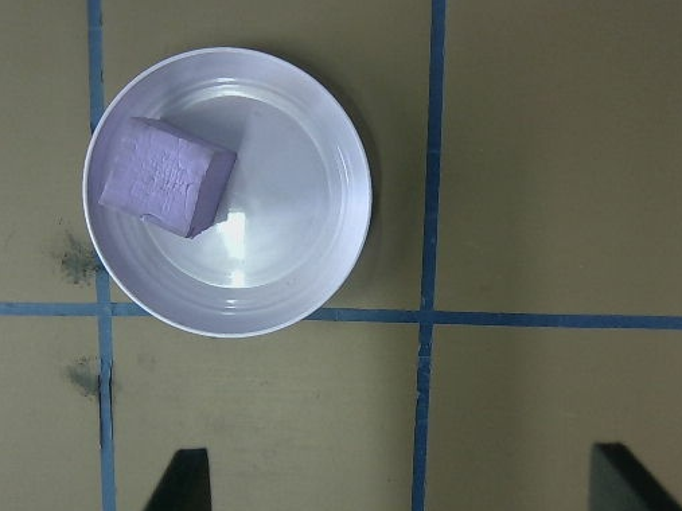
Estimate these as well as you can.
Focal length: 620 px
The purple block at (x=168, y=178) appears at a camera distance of 39 centimetres.
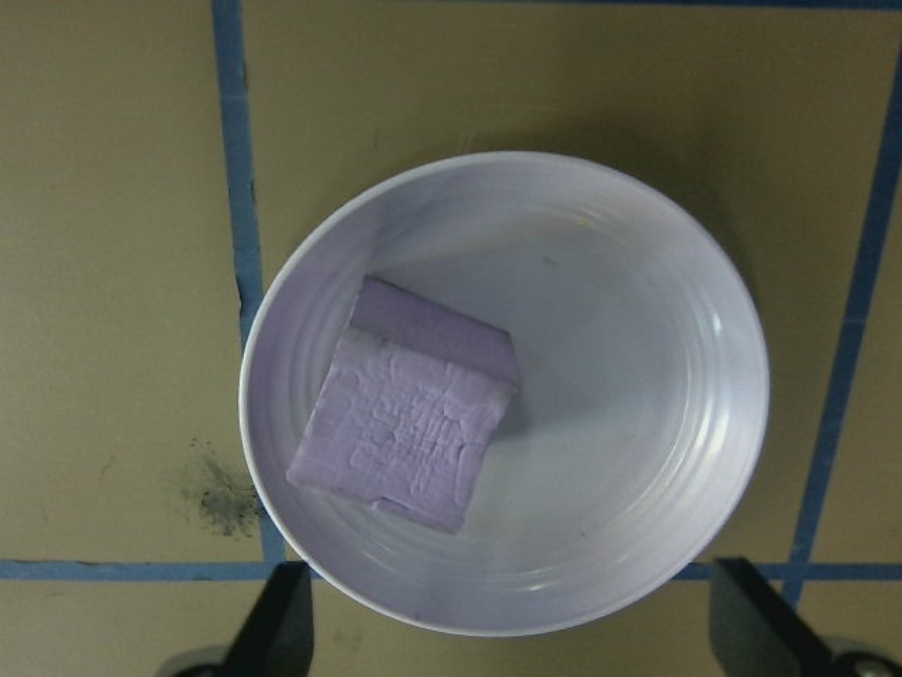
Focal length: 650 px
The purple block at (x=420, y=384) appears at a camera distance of 20 centimetres.
